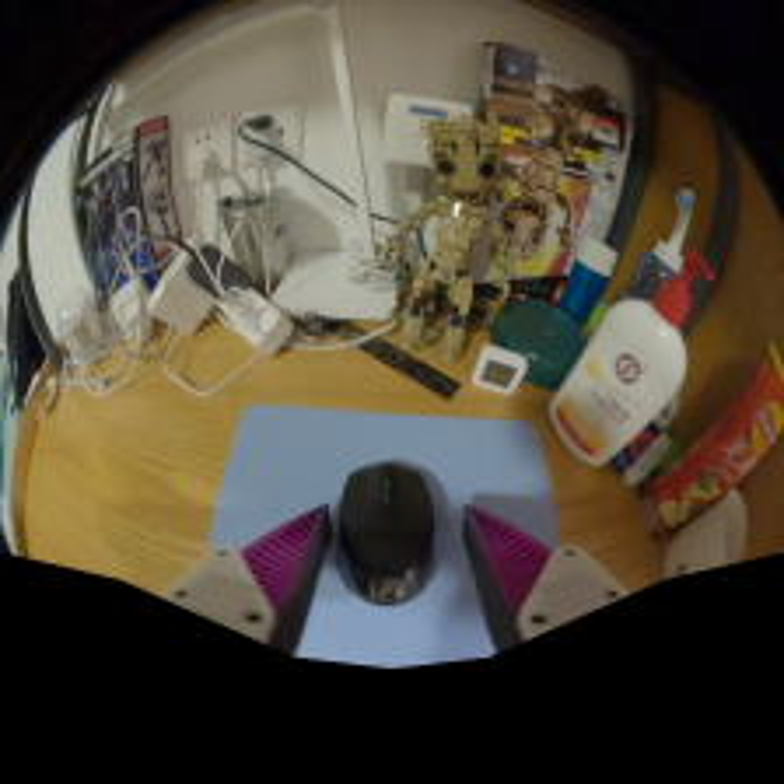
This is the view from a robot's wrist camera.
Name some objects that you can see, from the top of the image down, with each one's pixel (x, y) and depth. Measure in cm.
- blue bottle: [593, 260], 26.9 cm
- white power strip: [250, 316], 27.8 cm
- black ruler: [390, 355], 30.3 cm
- white pump bottle: [635, 362], 15.9 cm
- small white digital thermometer: [498, 369], 26.7 cm
- blue mouse pad: [285, 463], 22.3 cm
- black computer mouse: [386, 512], 17.3 cm

